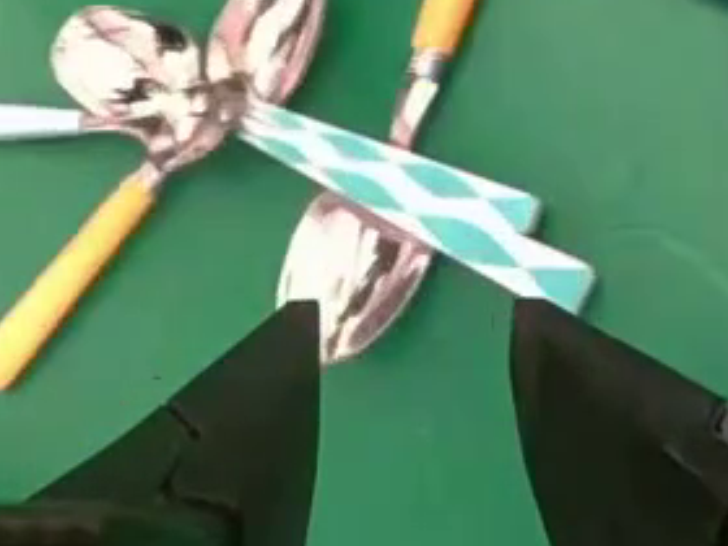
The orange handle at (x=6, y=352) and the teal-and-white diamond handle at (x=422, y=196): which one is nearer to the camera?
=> teal-and-white diamond handle
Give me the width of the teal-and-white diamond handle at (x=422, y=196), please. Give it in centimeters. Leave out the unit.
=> 2.1
